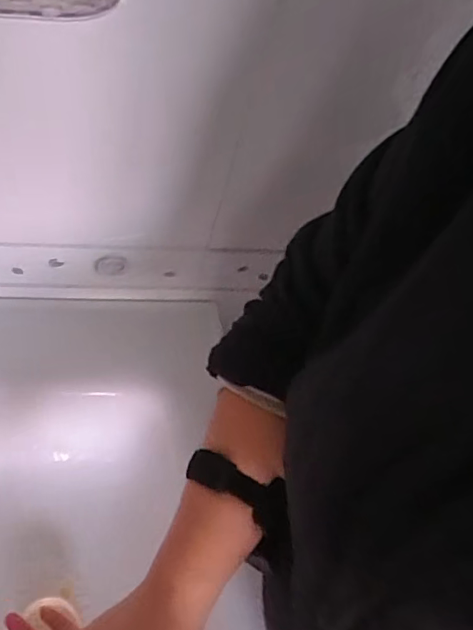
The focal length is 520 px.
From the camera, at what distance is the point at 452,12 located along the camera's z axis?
496 millimetres

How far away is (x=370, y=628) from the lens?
201mm

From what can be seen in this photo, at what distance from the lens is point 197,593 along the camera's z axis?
1.051 ft

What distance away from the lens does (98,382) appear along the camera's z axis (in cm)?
59.8

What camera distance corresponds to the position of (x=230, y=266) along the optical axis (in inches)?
26.13

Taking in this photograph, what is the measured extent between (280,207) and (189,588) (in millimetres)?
417

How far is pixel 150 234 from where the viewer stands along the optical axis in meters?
0.59

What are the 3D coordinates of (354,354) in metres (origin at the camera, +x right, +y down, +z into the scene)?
(0.047, 0.022, 0.257)

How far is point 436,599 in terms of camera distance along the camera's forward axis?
18.2cm

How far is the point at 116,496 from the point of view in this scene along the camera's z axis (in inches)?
23.88

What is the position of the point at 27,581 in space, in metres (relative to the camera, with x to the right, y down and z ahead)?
(-0.256, 0.328, 0.550)

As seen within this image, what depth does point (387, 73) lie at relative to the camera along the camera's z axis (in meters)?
0.52

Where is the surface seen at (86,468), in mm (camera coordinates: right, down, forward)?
(-194, 197, 599)
